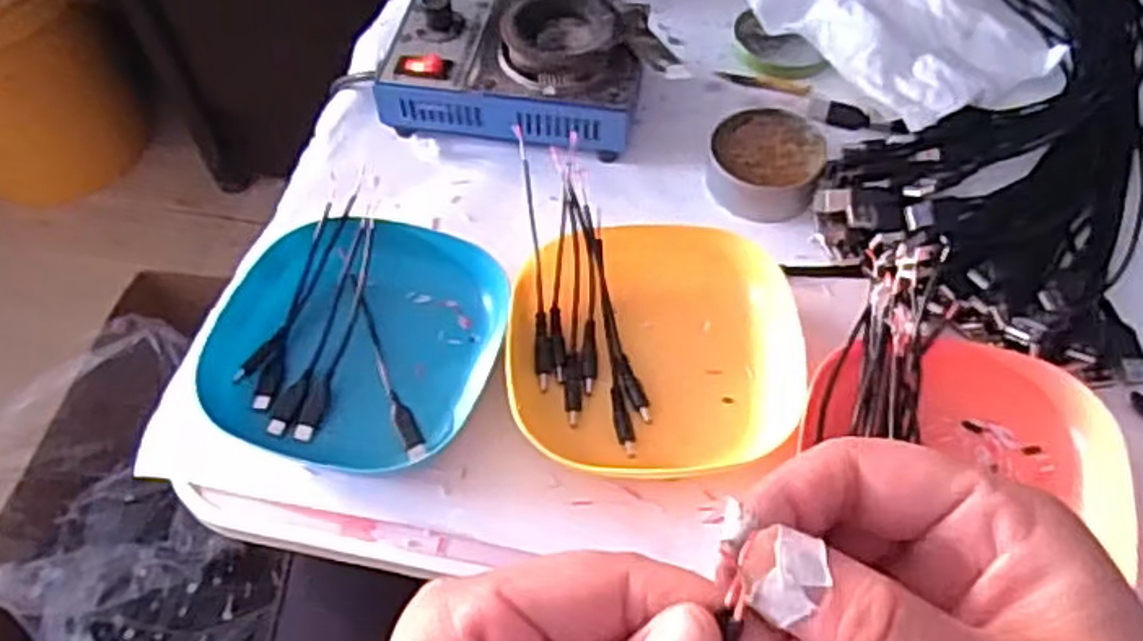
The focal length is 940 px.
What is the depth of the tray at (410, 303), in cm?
47.4
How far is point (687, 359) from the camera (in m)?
0.459
